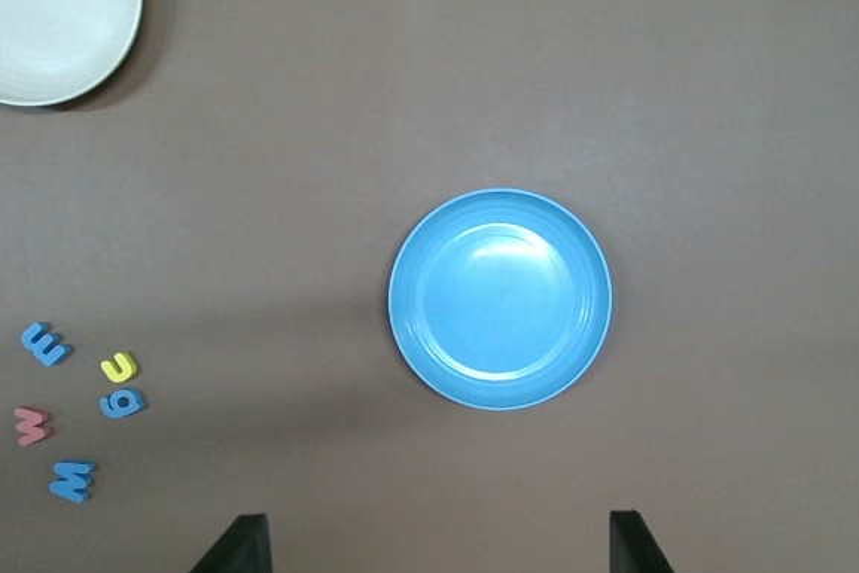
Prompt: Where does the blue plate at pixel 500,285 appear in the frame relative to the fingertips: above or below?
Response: above

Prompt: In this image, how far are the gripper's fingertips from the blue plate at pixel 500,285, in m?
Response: 0.374

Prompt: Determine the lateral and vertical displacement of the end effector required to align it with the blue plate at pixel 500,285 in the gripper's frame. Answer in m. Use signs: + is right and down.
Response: 0.034, -0.040

